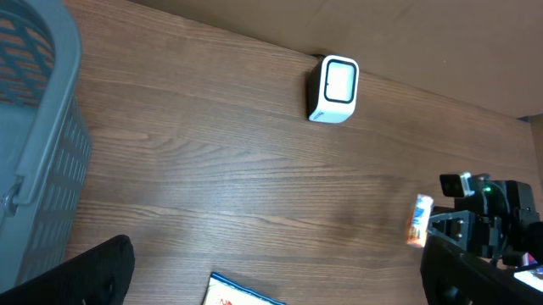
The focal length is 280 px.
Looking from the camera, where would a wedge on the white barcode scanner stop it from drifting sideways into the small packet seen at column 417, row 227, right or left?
right
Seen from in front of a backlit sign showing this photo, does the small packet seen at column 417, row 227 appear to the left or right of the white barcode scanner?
right
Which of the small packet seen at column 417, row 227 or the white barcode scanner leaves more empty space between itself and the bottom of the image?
the white barcode scanner
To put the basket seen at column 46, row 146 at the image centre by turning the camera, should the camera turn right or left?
left
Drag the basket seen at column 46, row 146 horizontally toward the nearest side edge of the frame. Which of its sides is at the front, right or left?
left
